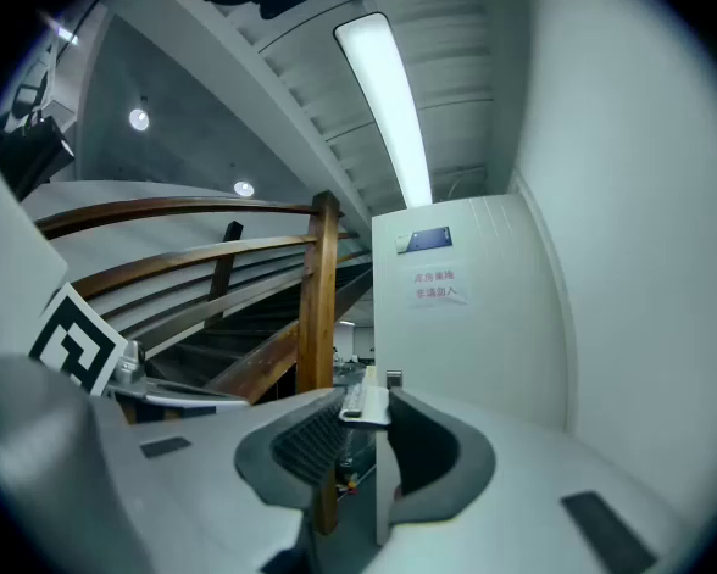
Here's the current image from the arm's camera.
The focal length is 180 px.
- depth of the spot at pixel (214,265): 173.5 centimeters
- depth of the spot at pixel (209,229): 169.8 centimeters
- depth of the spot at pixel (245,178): 172.8 centimeters
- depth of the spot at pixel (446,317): 74.0 centimeters
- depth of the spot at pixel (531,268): 63.0 centimeters
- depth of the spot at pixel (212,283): 169.6 centimeters
